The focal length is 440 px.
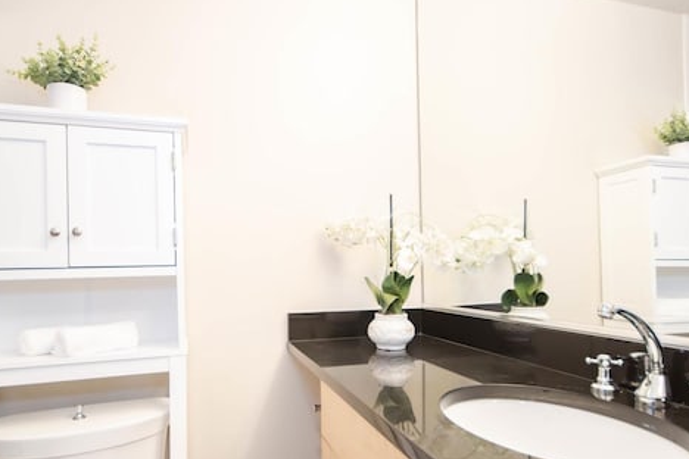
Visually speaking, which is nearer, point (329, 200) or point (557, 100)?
point (557, 100)

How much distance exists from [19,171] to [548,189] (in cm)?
138

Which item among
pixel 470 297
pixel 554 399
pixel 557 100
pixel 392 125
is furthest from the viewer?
pixel 392 125

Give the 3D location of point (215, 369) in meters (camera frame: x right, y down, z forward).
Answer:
(-0.43, 0.47, 1.45)

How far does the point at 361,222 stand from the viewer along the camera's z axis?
1.52m

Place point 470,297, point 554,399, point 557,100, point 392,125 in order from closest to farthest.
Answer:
1. point 554,399
2. point 557,100
3. point 470,297
4. point 392,125

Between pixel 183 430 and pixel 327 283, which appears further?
pixel 327 283

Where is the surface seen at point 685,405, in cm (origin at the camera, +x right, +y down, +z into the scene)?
(60, 31, 77)

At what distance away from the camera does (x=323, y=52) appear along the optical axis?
5.47 ft

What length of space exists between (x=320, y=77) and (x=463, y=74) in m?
0.50

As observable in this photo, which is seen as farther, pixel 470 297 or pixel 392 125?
pixel 392 125

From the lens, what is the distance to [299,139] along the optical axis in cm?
161

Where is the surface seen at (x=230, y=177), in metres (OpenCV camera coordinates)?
(-0.39, -0.17, 1.52)

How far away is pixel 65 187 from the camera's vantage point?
1185 millimetres

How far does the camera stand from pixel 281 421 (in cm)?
151

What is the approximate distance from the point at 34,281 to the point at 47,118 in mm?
491

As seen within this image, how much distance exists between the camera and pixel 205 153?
151 cm

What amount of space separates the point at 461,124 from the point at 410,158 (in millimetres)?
248

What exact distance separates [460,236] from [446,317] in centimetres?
29

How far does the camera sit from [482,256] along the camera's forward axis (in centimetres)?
140

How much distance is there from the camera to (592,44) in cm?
107

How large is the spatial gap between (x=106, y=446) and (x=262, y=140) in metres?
1.04

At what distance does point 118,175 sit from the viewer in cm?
124
